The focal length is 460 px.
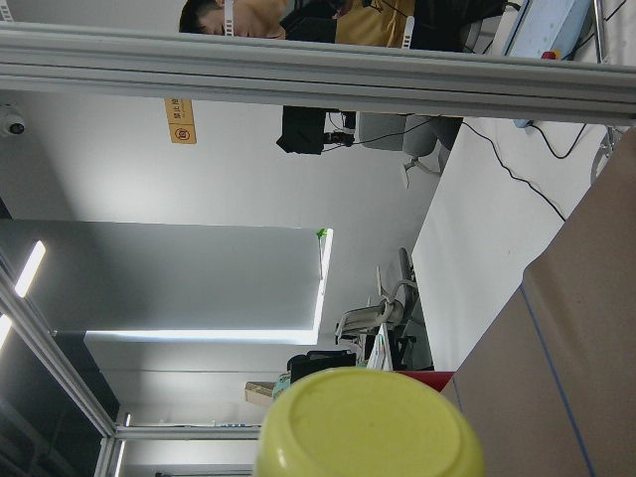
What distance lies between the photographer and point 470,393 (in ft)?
3.399

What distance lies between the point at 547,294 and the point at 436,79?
0.447 metres

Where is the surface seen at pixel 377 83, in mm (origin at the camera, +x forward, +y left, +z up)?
(487, -61, 162)

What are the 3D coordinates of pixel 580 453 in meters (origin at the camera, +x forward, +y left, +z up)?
(0.658, -0.376, -0.312)

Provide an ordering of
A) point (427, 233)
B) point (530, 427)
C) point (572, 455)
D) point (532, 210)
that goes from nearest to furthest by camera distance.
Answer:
point (572, 455) → point (530, 427) → point (532, 210) → point (427, 233)

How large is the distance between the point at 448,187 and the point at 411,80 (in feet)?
3.433

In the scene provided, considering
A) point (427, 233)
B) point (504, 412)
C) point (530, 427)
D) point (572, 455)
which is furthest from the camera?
point (427, 233)

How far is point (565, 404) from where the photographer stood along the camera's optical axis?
0.697 metres

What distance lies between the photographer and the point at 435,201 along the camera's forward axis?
5.241ft

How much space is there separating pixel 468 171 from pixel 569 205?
0.486 m

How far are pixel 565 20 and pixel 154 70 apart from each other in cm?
76.5

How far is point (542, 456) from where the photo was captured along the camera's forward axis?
0.755 metres

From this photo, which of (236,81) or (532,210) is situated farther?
(532,210)

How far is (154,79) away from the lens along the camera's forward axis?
46.5cm

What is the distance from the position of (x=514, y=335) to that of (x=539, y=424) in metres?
0.158

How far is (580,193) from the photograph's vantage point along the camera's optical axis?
837 mm

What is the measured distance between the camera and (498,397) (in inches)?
35.81

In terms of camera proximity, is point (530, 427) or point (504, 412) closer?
point (530, 427)

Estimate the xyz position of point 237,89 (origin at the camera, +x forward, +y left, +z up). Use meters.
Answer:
(0.486, 0.087, 0.155)

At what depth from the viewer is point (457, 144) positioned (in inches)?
55.73

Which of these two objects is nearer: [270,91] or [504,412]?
[270,91]

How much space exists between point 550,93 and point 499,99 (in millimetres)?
55

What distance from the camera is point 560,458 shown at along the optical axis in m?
0.704
